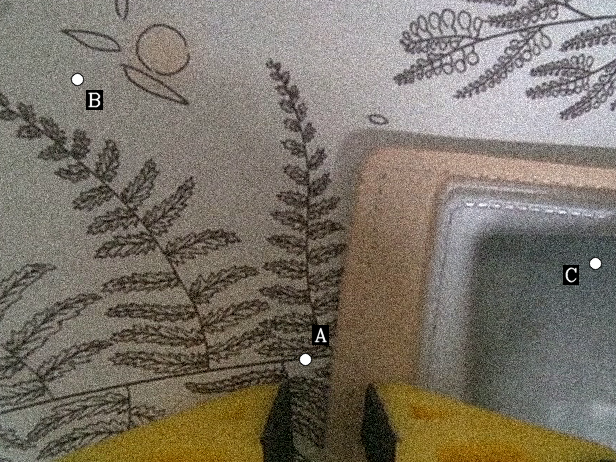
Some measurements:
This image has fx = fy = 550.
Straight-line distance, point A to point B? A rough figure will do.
Approximately 56 mm.

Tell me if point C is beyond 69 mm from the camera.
yes

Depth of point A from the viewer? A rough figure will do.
Somewhere near 94 mm.

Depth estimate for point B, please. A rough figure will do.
It's about 78 mm away.

